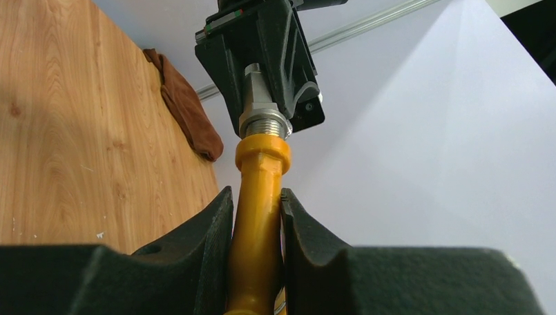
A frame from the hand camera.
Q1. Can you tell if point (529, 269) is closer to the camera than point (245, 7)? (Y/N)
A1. N

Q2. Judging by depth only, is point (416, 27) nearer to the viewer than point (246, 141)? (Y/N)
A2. N

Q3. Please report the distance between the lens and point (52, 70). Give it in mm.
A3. Looks like 401mm.

